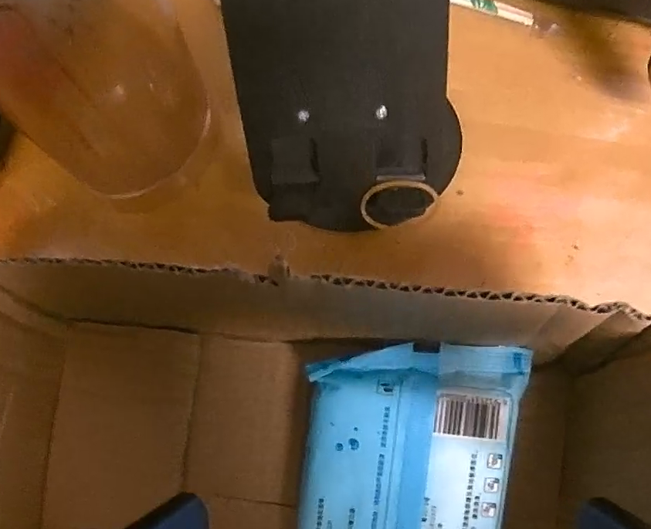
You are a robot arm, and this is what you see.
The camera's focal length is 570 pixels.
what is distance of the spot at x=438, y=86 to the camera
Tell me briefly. Somewhere near 173 millimeters.
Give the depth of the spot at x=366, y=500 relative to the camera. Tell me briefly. The depth is 182 millimeters.
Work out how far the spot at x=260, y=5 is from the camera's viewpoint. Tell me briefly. 157 millimeters.
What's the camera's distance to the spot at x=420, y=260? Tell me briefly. Looks like 234 millimeters.
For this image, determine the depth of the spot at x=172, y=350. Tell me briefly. It's roughly 227 millimeters from the lens.
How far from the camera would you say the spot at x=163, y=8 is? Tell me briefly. Somewhere near 190 millimeters.
